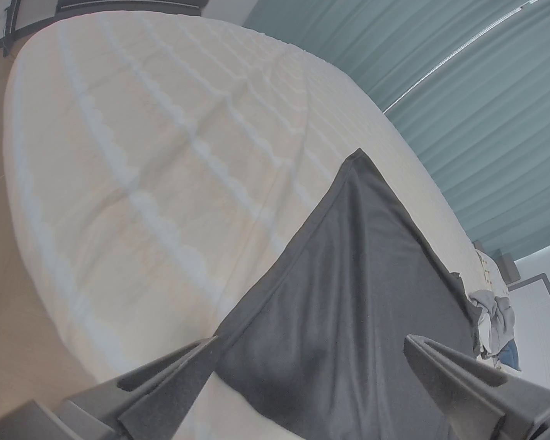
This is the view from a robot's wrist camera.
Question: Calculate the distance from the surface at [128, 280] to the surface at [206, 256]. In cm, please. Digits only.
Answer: 5.5

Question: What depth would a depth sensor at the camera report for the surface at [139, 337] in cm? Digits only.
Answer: 9.7

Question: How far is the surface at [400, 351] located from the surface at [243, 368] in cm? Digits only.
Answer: 19.4

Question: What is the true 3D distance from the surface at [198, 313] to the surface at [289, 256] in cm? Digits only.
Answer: 8.9

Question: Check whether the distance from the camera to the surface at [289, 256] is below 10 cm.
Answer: no

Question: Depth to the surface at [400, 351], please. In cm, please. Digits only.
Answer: 17.7

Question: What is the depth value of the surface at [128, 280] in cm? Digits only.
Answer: 11.1

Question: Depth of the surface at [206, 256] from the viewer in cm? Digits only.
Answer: 14.4

